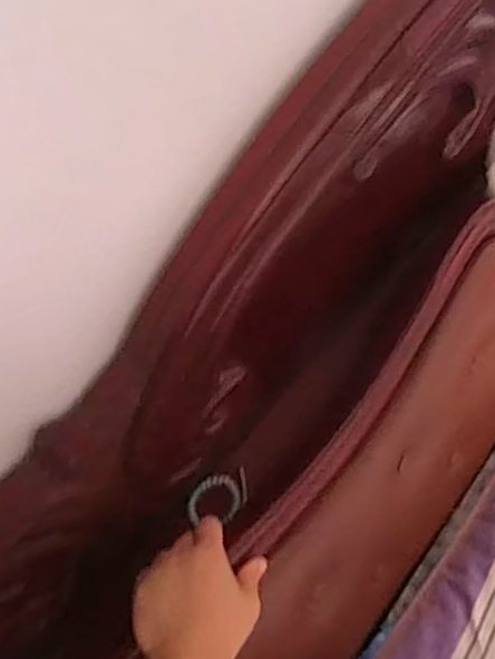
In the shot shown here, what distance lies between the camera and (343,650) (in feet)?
2.422

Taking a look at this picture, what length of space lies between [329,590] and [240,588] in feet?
0.556

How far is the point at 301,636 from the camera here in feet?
2.098

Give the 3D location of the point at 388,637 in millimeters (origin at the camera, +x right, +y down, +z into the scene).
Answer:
(166, 357, 732)

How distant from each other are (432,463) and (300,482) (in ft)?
0.712

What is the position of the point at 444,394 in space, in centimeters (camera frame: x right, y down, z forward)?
(22.8, 7.5, 71.8)

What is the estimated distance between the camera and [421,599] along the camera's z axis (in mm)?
747

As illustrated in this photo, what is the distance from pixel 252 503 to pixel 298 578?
86 mm

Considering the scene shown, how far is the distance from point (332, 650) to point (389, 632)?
7.5cm

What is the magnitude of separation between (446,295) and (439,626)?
1.204ft

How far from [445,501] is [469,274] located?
306mm

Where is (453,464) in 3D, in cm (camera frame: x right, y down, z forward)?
(26.0, 17.0, 78.1)

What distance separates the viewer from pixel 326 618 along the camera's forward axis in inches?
26.07

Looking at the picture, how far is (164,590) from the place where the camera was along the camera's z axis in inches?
19.54

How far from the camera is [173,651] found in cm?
46.6

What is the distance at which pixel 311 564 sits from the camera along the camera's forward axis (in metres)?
0.622

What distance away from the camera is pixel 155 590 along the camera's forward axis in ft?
1.636

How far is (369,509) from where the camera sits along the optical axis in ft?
2.165
